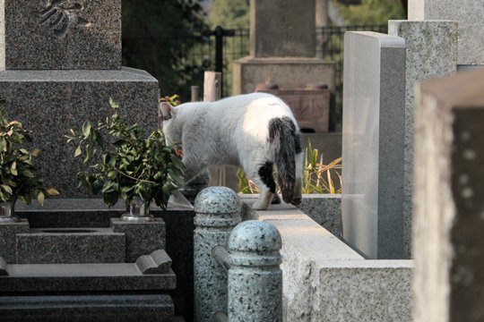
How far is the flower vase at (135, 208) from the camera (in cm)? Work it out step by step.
Opposite edges: (120, 217), (153, 217)
Actual size ~ 17.5 cm
Apparent size = 153 - 120 = 33 px
Focal length ~ 1700 px
Depth = focal length * actual size / apparent size = 1700 * 17.5 / 33 = 901.5 cm
